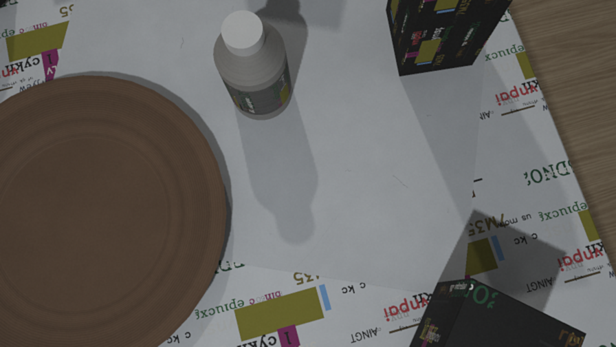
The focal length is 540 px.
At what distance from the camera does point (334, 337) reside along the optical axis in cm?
45.7

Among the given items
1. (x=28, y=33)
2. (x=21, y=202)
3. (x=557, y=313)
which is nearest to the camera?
(x=557, y=313)

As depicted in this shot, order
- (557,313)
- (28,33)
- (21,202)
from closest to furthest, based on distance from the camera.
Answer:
(557,313)
(21,202)
(28,33)

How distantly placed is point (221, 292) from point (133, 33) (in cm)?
26.2

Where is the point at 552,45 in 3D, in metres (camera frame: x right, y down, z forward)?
(0.518, -0.270, 1.151)

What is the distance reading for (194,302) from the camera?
45.0 cm

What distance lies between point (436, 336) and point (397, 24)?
262 millimetres

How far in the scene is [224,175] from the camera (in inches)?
19.33

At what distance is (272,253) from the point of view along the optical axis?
1.556 feet

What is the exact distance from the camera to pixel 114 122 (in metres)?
0.50

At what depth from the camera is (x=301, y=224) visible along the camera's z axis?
47.9cm

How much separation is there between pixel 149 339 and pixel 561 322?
311mm

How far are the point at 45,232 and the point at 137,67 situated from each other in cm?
17.2

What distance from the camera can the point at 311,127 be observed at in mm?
498

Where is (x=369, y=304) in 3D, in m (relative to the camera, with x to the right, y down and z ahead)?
(0.052, 0.111, 0.462)

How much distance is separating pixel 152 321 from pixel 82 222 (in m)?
0.11

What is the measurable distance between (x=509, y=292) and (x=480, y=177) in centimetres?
10.2

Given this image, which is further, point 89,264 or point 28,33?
point 28,33

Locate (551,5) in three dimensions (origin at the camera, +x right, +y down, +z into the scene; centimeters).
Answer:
(52.5, -36.2, 117.1)

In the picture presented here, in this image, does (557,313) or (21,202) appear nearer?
(557,313)

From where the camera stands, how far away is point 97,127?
498 mm

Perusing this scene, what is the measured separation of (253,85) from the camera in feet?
1.38
